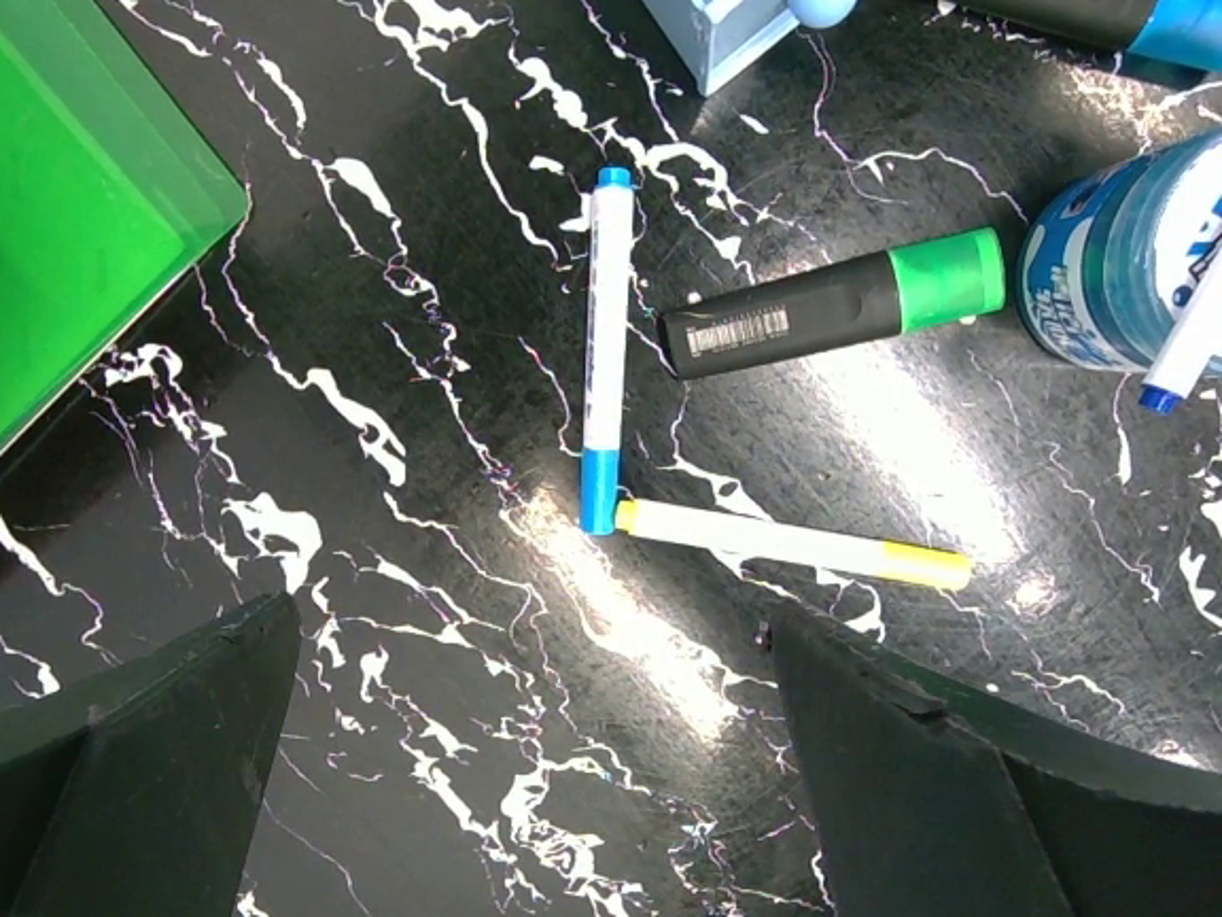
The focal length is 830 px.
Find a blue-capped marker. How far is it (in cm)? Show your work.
Position in the image: (612, 202)
Endpoints: (601, 534), (613, 169)
Span in the image = √((613 − 601)² + (534 − 169)²) = 365 px
Real span ≈ 12.2 cm
Distance from the camera = focal length × real span ÷ span in the image = 830 × 12.2 ÷ 365 = 27.7 cm
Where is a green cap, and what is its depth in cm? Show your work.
Position in the image: (951, 279)
Endpoints: (897, 292), (1004, 266)
Span in the image = √((1004 − 897)² + (292 − 266)²) = 110 px
Real span ≈ 3.3 cm
Distance from the camera = focal length × real span ÷ span in the image = 830 × 3.3 ÷ 110 = 24.9 cm
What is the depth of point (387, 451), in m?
0.30
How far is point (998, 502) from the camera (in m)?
0.28
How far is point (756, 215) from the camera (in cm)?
27.5
